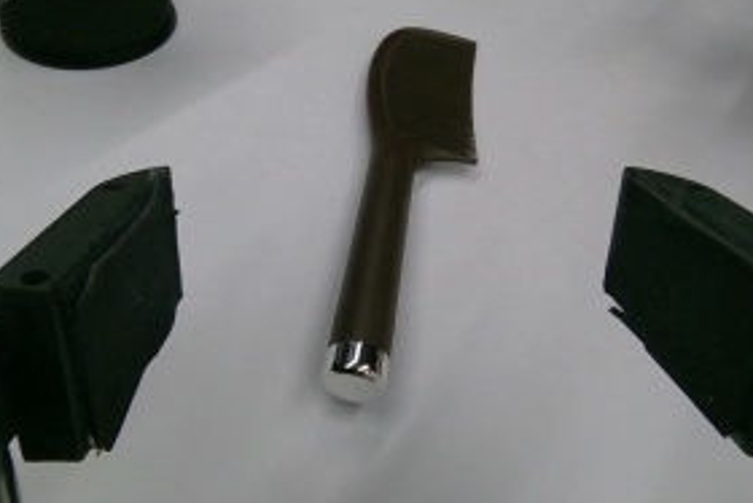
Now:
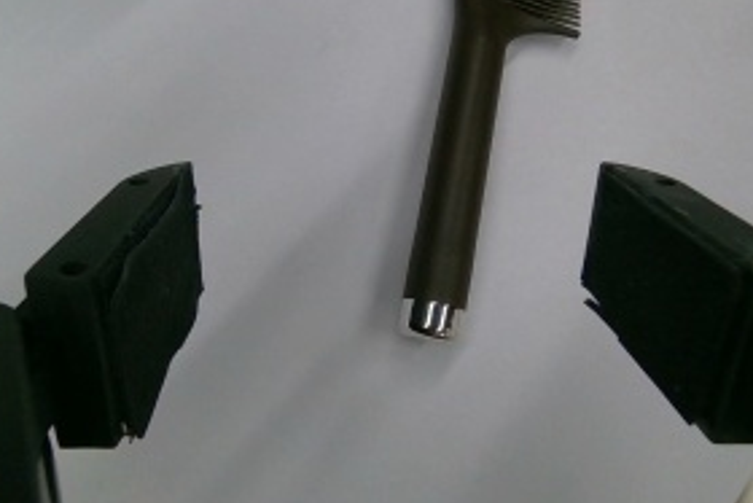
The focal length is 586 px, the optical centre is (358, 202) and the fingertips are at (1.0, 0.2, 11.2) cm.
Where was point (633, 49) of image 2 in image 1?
[528, 176]
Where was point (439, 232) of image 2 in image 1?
[360, 285]
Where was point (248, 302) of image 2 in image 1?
[194, 362]
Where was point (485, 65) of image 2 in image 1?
[397, 172]
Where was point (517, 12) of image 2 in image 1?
[424, 143]
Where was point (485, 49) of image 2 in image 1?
[397, 163]
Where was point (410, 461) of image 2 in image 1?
out of view
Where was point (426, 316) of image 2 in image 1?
[352, 356]
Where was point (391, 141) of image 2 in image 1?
[319, 241]
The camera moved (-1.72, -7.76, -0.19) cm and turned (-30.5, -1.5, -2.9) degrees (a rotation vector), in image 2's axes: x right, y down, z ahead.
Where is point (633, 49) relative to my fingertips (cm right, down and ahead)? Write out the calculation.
Same point in image 1: (528, 176)
Lens distortion: small
With the camera's turn undone = (528, 176) rotated by (30.5, 1.5, 2.9) degrees = (589, -169)
Shift in y = -169 - 49 = -218 px
Pixels from centre = -169 - 202 = -371 px
Depth = (focal length × move down - pixels from centre × move ahead) / shift = (586 × (-7.76) - (-371) × (-0.19)) / (-218) = (-4547.36 - 70.49) / (-218) = -4617.85 / (-218) = 21.2 cm
Right of the camera = (x - centre x) × depth / focal length = (633 - 358) × 21.2 / 586 = 9.9 cm
Down from the camera = (y - centre y) × depth / focal length = (49 - 202) × 21.2 / 586 = -5.5 cm
From the fingertips = (right, down, depth) - fingertips = (9.9, -5.5, 21.2) - (1.0, 0.2, 11.2) = (8.9, -5.7, 10.0) cm
Between the fingers? no
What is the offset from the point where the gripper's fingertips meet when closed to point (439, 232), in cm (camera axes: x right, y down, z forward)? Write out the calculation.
Same point in image 1: (360, 285)
Lens distortion: small
With the camera's turn undone = (360, 285) rotated by (30.5, 1.5, 2.9) degrees = (380, -39)
Shift in y = -39 - 232 = -271 px
Pixels from centre = -39 - 202 = -241 px
Depth = (focal length × move down - pixels from centre × move ahead) / shift = (586 × (-7.76) - (-241) × (-0.19)) / (-271) = (-4547.36 - 45.79) / (-271) = -4593.15 / (-271) = 16.9 cm
Right of the camera = (x - centre x) × depth / focal length = (439 - 358) × 16.9 / 586 = 2.3 cm
Down from the camera = (y - centre y) × depth / focal length = (232 - 202) × 16.9 / 586 = 0.9 cm
From the fingertips = (right, down, depth) - fingertips = (2.3, 0.9, 16.9) - (1.0, 0.2, 11.2) = (1.3, 0.7, 5.7) cm
Between the fingers? no
